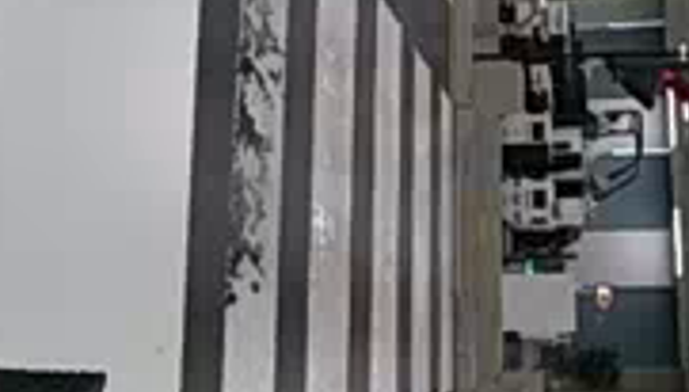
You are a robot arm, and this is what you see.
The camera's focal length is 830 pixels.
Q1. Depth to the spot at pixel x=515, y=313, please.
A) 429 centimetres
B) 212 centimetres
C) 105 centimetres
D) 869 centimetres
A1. D

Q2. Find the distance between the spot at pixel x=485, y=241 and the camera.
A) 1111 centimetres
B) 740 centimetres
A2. B

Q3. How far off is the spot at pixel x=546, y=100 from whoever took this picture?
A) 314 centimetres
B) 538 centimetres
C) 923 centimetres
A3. C

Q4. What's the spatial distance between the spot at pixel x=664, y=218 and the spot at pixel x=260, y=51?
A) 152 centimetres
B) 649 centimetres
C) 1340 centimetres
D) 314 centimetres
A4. C

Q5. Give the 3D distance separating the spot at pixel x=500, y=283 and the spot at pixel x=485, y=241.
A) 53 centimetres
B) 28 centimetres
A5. A

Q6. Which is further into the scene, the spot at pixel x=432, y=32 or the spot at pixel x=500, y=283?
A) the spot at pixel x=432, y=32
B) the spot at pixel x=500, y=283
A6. B

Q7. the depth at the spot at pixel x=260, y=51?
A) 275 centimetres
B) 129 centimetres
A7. A

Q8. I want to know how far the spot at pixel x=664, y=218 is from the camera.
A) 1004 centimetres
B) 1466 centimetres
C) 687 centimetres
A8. B

